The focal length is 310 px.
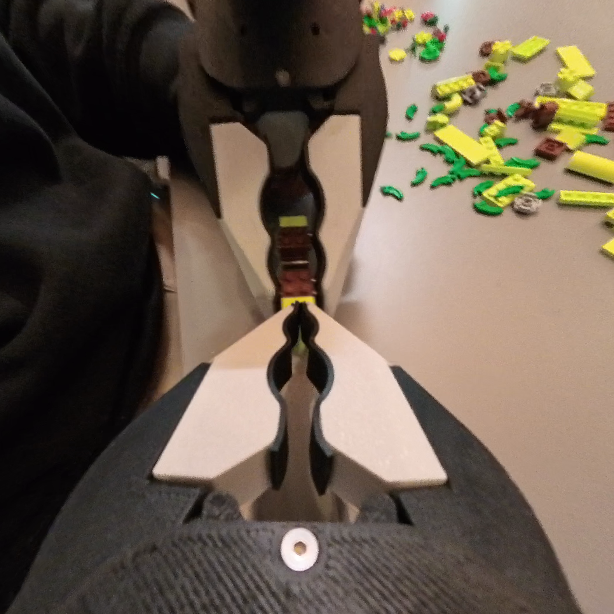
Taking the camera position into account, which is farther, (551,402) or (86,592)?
(551,402)

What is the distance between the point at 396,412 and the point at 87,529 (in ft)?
0.223

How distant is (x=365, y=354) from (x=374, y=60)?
13.5cm

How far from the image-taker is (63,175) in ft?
0.696

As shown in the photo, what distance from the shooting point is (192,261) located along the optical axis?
0.226m

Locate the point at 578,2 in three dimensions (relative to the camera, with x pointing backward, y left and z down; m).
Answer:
(-0.356, -0.278, -0.308)

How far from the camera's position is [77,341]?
0.161 metres

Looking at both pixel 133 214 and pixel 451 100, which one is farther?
pixel 451 100

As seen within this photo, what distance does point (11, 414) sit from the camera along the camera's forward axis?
0.139 m

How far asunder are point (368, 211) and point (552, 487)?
19.1 cm

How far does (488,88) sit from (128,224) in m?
0.320

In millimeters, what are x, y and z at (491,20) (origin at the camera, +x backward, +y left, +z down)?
(-359, -191, -296)

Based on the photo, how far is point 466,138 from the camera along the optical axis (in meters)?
0.256

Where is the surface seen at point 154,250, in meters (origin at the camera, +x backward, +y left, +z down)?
(-0.243, 0.118, -0.042)

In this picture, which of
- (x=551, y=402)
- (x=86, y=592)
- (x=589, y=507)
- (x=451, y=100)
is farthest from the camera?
(x=451, y=100)

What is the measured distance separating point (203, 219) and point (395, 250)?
146 millimetres

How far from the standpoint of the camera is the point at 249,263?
0.510ft

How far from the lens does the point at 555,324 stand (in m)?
0.175

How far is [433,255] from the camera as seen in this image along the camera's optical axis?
0.681 ft

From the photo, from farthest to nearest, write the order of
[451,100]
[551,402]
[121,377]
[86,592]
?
[451,100] → [121,377] → [551,402] → [86,592]

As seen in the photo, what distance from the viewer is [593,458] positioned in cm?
13.9

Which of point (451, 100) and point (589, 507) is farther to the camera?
point (451, 100)

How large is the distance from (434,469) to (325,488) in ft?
0.093
